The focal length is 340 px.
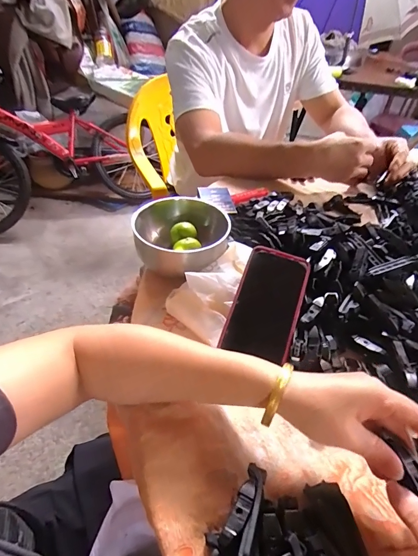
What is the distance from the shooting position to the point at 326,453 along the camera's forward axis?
1.010 feet

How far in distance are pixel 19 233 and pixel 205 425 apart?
159.3 cm

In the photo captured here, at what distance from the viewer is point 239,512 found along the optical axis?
9.77 inches

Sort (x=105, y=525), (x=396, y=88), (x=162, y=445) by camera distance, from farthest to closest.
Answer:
(x=396, y=88) > (x=105, y=525) > (x=162, y=445)

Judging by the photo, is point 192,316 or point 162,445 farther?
point 192,316

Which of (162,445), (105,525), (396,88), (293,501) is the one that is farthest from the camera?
(396,88)

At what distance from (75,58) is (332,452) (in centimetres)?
181.7

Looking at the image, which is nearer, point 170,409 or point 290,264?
point 170,409

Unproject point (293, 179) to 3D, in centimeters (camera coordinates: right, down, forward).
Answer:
(16.8, -19.4, 67.2)

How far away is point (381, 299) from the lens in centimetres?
41.0

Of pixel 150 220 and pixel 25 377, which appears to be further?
pixel 150 220

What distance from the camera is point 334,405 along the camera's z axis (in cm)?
24.9

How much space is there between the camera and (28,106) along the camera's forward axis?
1503 mm

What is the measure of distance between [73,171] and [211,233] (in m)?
1.459

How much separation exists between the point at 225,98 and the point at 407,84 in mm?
1204

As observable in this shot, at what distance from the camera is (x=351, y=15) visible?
1.935 metres

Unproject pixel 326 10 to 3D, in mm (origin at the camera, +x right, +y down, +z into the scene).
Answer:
(649, -1480, 1930)

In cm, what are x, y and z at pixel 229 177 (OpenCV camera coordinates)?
(4.2, -20.9, 71.3)

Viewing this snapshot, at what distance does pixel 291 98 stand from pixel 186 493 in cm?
93.7

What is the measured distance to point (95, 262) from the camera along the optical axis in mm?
1564

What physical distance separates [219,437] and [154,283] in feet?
0.700

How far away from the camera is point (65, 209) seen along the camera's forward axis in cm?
171.9

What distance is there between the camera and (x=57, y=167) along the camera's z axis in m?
1.667
